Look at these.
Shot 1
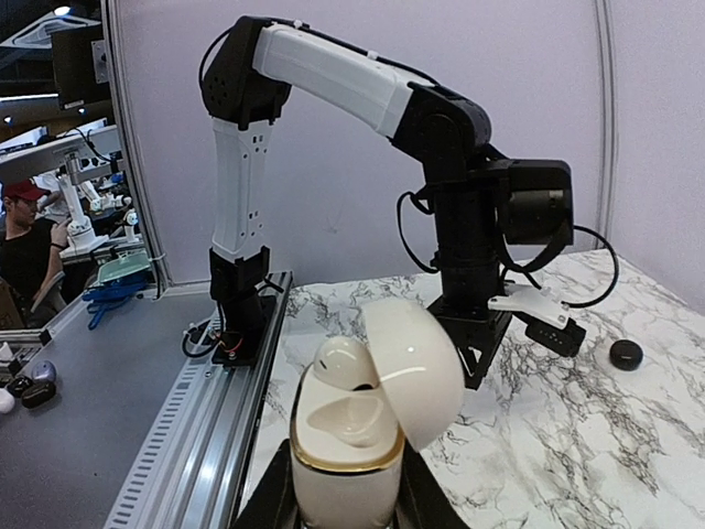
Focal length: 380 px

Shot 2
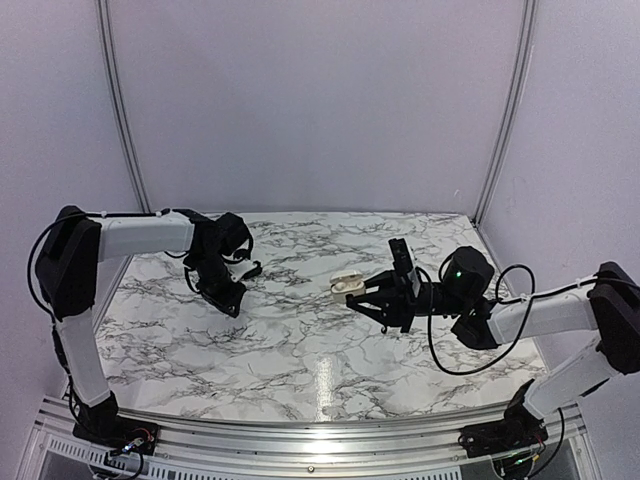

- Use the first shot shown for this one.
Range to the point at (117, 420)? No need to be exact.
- 16 in
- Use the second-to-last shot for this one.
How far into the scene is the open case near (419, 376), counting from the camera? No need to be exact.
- 3 in
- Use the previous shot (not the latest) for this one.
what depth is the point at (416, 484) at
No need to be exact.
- 3 in
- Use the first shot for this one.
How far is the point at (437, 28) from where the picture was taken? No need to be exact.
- 24 in
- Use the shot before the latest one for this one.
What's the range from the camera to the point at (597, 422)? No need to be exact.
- 13 in
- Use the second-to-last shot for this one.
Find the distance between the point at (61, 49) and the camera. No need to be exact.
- 25 in
